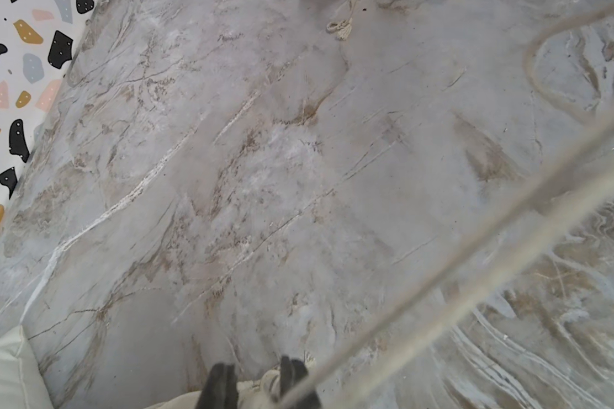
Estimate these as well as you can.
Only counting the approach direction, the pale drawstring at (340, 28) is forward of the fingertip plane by three hundred twelve millimetres.
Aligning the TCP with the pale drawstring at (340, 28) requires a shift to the right.
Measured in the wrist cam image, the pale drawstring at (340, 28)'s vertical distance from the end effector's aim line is forty-two millimetres up.
